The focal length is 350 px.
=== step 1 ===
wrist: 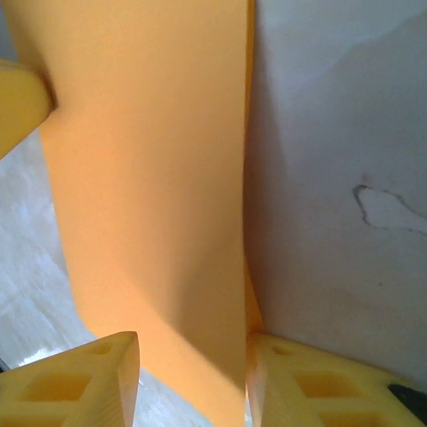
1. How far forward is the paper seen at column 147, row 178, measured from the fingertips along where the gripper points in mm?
25
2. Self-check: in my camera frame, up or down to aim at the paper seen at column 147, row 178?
up
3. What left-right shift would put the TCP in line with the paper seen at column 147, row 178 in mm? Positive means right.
-13
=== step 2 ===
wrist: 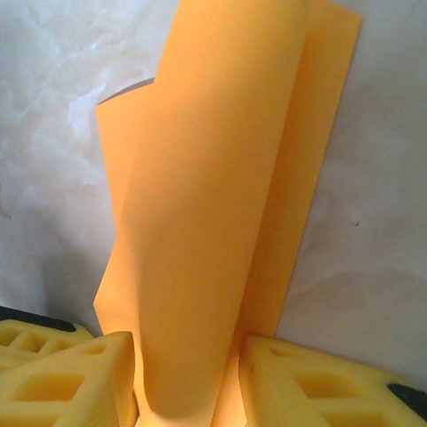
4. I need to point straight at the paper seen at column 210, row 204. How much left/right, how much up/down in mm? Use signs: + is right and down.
[3, -43]
